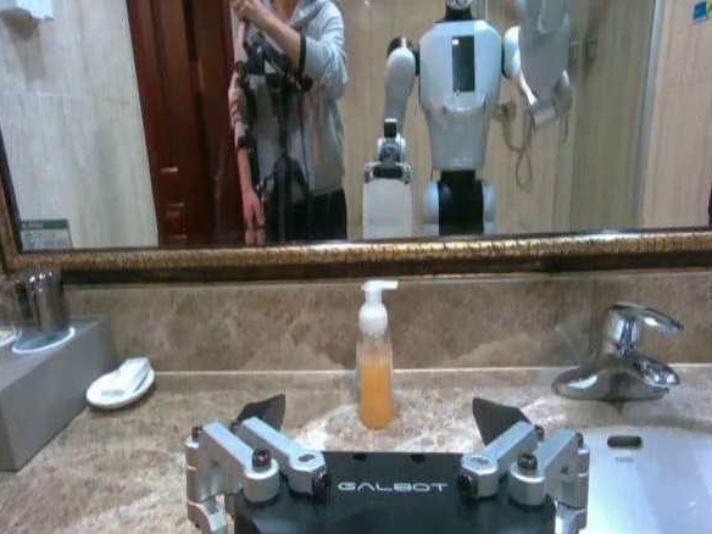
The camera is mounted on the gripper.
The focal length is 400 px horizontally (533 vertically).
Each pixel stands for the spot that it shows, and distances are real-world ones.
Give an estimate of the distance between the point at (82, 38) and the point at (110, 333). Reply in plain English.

The point at (82, 38) and the point at (110, 333) sit about 1.7 ft from each other.

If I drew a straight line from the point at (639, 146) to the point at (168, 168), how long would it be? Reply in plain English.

Between the point at (639, 146) and the point at (168, 168), the distance is 7.3 ft.

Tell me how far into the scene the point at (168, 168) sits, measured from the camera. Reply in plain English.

From the look of it, the point at (168, 168) is 5.7 ft from the camera.

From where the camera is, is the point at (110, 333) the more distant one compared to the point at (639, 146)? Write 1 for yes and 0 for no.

0

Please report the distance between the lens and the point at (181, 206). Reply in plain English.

Along the camera's viewing axis, the point at (181, 206) is 5.8 ft out.

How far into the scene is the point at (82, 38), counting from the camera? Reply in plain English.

From the viewpoint of this photo, the point at (82, 38) is 2.8 ft away.

